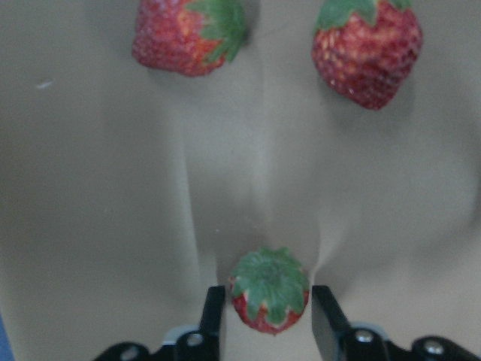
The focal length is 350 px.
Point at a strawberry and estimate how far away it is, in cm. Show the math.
Pixel: (368, 40)
Opposite edges: (311, 54), (418, 54)
Apparent size = 418 − 311 = 107 px
Physical size ≈ 3.0 cm
Distance = focal length × physical size ÷ apparent size = 350 × 3.0 ÷ 107 = 9.8 cm
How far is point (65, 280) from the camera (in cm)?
15.7
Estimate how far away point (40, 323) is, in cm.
16.6
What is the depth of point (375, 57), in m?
0.096
